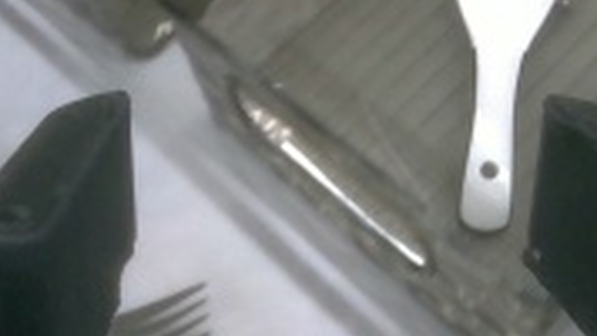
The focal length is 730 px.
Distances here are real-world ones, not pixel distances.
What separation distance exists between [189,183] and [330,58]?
76 millimetres

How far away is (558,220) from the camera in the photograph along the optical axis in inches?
3.76

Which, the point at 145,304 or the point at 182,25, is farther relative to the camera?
the point at 145,304

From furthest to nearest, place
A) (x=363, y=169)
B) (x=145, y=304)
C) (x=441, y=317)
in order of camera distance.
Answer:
(x=145, y=304), (x=441, y=317), (x=363, y=169)

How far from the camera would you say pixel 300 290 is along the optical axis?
25.6 cm

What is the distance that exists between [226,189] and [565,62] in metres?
0.138

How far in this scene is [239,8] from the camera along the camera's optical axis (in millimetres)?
266

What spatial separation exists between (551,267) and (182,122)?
212mm

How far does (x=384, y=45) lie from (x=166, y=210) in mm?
109

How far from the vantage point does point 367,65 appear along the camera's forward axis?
0.958ft

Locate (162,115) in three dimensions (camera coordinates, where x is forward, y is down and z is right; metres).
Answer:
(0.296, -0.021, -0.056)

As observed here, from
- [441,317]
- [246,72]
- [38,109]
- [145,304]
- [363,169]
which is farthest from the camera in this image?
[38,109]

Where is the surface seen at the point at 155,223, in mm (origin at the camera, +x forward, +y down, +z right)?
(274, 20, -53)

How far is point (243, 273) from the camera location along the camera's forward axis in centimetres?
26.0

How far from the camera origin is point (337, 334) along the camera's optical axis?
247 millimetres

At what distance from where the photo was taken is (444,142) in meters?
0.272

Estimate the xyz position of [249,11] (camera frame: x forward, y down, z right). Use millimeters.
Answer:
(272, -59, -19)

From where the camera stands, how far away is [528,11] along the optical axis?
27.8 centimetres

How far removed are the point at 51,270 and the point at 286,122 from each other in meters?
0.147

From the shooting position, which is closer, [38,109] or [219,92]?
[219,92]

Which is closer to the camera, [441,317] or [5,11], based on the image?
[441,317]

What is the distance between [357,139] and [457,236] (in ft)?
0.172

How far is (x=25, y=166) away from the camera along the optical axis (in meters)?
0.078
